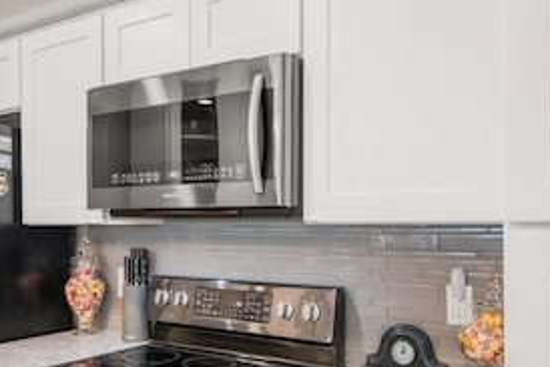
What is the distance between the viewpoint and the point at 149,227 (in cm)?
243

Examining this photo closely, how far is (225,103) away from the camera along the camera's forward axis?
1.74 metres

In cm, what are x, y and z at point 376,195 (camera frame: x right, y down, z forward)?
(26, 3, 158)

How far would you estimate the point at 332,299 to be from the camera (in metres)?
1.94

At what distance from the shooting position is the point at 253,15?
5.88 ft

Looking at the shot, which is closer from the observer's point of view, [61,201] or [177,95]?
[177,95]

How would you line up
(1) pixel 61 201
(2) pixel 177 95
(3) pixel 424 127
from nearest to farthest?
(3) pixel 424 127, (2) pixel 177 95, (1) pixel 61 201

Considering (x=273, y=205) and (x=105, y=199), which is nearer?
(x=273, y=205)

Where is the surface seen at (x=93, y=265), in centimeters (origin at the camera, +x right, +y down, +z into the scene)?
(-78, 35, 246)

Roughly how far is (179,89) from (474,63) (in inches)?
33.2

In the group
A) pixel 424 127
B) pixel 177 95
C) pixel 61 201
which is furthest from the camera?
pixel 61 201

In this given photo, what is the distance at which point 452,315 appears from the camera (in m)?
1.77

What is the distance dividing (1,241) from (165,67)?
0.98 meters

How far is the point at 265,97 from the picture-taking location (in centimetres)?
167

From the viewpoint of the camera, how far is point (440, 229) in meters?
1.84

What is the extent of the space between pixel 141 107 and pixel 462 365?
1254mm

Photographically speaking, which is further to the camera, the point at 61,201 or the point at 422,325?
the point at 61,201

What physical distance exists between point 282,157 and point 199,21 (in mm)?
559

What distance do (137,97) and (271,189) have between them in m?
0.59

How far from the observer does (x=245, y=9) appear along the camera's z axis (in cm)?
181

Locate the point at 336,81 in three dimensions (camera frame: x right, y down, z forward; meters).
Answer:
(0.16, -0.27, 1.64)

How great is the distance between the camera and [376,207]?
158 centimetres

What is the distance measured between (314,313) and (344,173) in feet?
1.82
